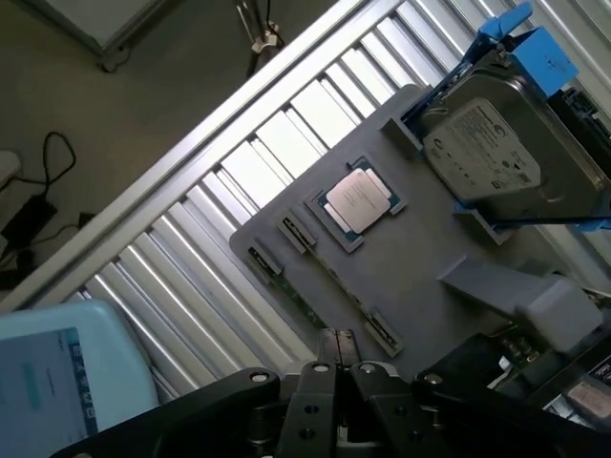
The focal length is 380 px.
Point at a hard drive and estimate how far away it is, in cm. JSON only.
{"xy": [503, 145], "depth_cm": 20.8}
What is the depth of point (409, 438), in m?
0.074
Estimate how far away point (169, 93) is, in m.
1.168
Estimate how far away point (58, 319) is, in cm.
29.4
